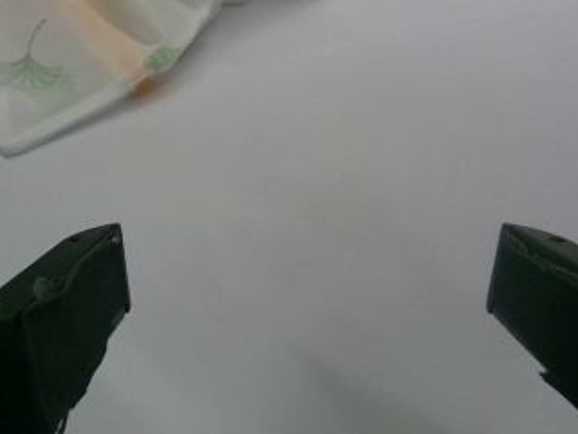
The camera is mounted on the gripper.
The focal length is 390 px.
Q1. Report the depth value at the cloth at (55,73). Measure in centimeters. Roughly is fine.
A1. Roughly 26 cm from the viewpoint.

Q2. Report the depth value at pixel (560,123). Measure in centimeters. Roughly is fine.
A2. Roughly 24 cm from the viewpoint.

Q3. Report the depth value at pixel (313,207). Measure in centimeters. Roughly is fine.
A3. Roughly 20 cm from the viewpoint.

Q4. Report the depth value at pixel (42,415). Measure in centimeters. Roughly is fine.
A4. Roughly 6 cm from the viewpoint.

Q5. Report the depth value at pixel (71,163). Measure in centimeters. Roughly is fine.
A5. Roughly 22 cm from the viewpoint.

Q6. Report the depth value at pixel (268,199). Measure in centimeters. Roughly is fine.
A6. Roughly 21 cm from the viewpoint.

